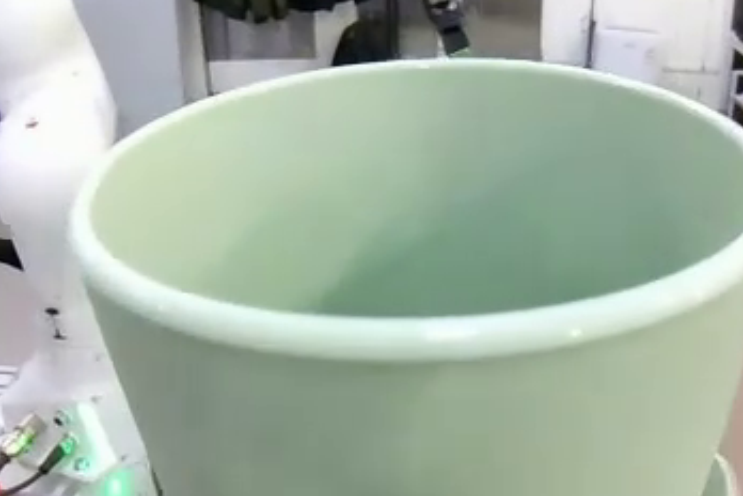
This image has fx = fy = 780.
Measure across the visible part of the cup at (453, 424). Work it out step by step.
True size ≈ 6.1 cm
Endpoints: (137, 424), (724, 424)
Size in pixels = 724 − 137 = 587 px
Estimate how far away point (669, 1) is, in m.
3.77
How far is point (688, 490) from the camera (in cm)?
8.0
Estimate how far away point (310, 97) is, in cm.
11.3
